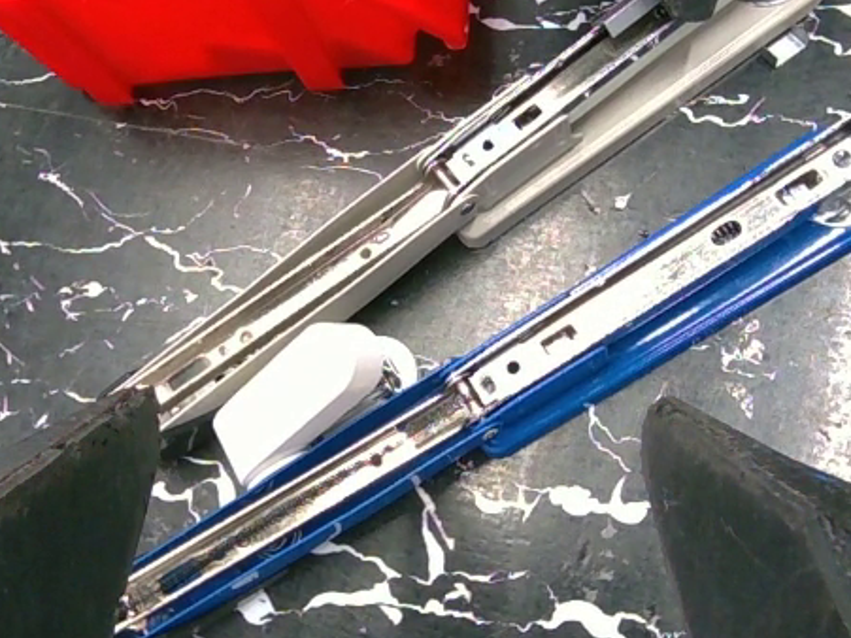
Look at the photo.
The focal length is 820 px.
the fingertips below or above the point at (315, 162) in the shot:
below
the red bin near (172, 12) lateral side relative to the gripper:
left
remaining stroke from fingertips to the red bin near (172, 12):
16.6 centimeters
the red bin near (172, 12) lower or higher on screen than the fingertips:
higher
